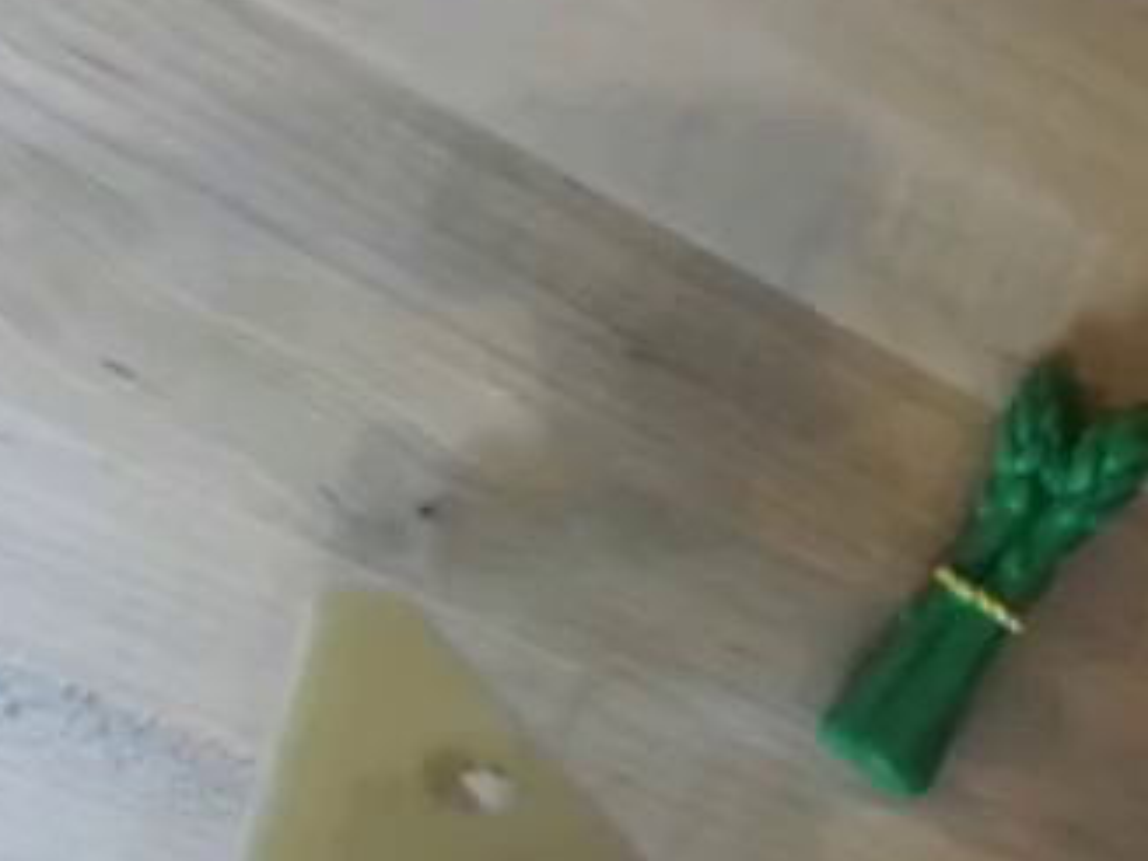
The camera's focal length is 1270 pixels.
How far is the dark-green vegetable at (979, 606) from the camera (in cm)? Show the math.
Physical size: about 10.2 cm
Opposite edges: (875, 781), (1102, 402)
Apparent size = sqrt((1102 - 875)^2 + (781 - 402)^2) = 442 px
Depth = focal length * physical size / apparent size = 1270 * 10.2 / 442 = 29.3 cm
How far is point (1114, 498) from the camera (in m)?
0.28
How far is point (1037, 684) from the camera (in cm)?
29.8
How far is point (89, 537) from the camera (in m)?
0.27
